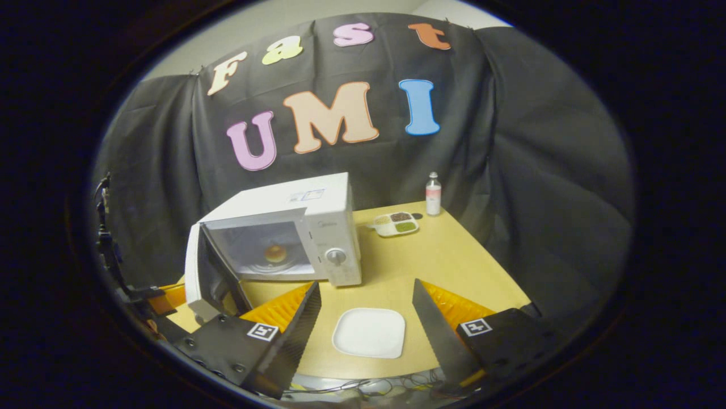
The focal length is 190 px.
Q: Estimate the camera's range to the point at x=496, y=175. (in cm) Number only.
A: 68.3
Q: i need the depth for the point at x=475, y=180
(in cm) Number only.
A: 76.3
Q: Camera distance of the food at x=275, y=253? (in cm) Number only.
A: 50.2
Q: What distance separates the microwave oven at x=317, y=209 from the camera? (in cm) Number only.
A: 32.6
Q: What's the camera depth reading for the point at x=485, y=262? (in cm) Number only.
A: 39.4
